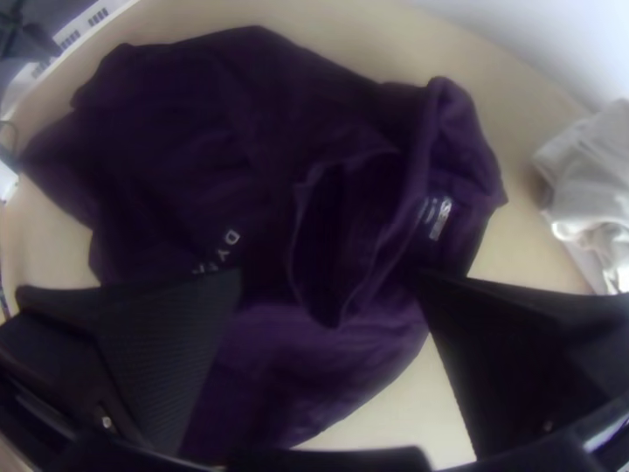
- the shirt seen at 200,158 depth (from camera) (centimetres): 27.5
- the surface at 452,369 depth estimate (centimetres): 8.3
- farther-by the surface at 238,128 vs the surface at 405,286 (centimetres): 6.5
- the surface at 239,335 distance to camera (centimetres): 21.7
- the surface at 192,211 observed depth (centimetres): 25.7
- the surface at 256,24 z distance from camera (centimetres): 36.5
